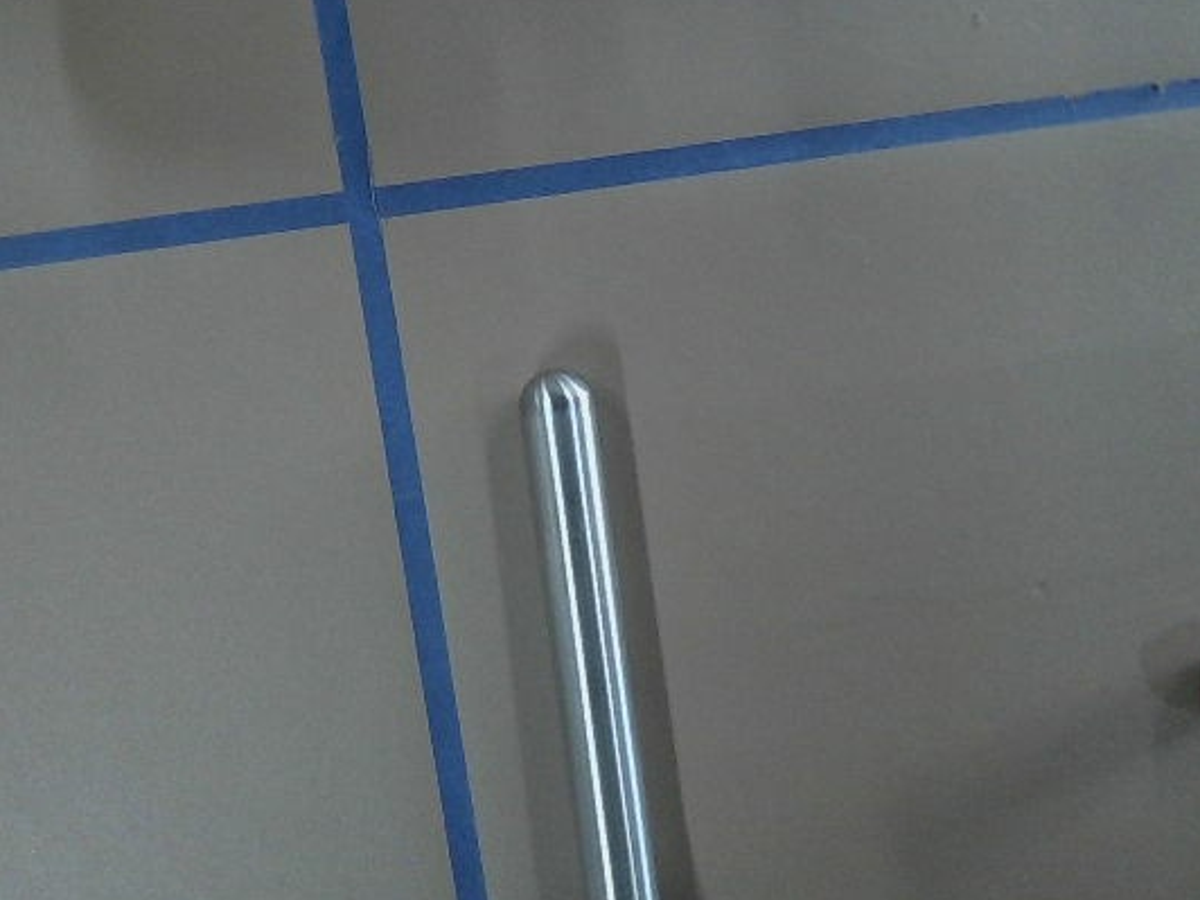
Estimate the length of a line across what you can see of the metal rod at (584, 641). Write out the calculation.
Physical span: about 2.1 cm
Edges: (555, 645), (620, 637)
Span in the image = sqrt((620 - 555)^2 + (645 - 637)^2) = 65 px
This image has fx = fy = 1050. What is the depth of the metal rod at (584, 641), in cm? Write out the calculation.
Distance = focal length * physical span / span in the image = 1050 * 2.1 / 65 = 33.9 cm
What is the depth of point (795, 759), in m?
0.352
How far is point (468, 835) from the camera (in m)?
0.343
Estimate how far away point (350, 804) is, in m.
0.338
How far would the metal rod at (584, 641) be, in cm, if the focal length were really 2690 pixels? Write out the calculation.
Distance = focal length * physical span / span in the image = 2690 * 2.1 / 65 = 86.9 cm
